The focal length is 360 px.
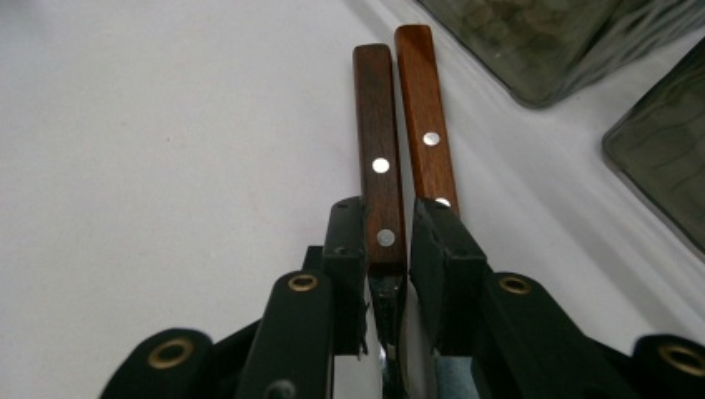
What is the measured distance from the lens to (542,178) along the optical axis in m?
0.130

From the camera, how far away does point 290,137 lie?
0.143 metres

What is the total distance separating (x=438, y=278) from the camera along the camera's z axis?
0.243ft

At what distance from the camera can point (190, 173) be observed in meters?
0.137

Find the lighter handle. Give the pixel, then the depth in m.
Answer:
(423, 107), 0.128 m

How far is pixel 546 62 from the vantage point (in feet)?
0.418

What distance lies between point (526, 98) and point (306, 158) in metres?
0.089

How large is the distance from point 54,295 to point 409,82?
5.57 inches

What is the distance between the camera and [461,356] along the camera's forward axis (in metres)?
0.075

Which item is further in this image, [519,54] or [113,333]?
[519,54]

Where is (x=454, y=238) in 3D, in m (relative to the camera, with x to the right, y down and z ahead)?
(0.022, 0.008, 0.077)

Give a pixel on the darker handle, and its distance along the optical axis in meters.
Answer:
(378, 125), 0.117 meters

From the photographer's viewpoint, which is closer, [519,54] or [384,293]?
[384,293]

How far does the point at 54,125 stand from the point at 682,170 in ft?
0.759

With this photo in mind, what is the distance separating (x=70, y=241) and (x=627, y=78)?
8.86 inches

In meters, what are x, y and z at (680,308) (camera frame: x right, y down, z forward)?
(0.101, 0.033, 0.110)

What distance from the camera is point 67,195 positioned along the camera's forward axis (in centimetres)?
13.5

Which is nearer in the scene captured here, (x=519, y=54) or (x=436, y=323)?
(x=436, y=323)

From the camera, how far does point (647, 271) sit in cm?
11.5
